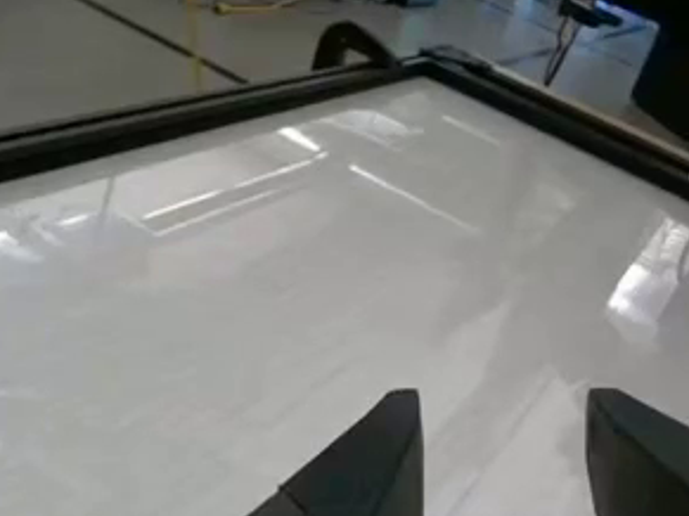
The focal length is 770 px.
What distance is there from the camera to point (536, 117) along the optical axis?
28.21 inches

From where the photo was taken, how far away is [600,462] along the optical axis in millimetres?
94

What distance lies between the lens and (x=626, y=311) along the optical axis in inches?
17.50

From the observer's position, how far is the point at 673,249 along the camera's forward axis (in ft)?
1.79

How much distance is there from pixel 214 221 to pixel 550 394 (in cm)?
19.5

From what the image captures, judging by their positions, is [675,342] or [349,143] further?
[349,143]

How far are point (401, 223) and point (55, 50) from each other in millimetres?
2459

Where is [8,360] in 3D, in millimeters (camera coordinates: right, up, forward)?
(-120, -37, 288)

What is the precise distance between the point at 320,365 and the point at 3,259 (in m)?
0.14

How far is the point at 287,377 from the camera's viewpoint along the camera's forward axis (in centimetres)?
31.9

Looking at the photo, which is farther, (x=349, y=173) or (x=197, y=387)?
(x=349, y=173)

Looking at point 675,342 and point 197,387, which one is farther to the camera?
point 675,342

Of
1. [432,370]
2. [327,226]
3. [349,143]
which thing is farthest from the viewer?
[349,143]

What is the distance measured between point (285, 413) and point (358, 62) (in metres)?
0.48

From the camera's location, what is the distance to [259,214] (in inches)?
17.16

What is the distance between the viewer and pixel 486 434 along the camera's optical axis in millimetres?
319

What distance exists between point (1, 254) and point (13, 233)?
1.9 cm

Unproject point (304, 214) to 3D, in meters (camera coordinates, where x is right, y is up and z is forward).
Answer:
(-0.022, 0.025, 0.451)

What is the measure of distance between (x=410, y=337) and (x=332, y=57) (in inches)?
16.31

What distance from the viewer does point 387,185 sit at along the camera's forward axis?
1.678 ft

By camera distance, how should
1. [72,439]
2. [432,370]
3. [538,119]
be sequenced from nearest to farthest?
1. [72,439]
2. [432,370]
3. [538,119]

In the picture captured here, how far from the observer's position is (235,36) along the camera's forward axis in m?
3.13

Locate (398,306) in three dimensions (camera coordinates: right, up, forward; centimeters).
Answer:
(2.8, -2.5, 38.9)
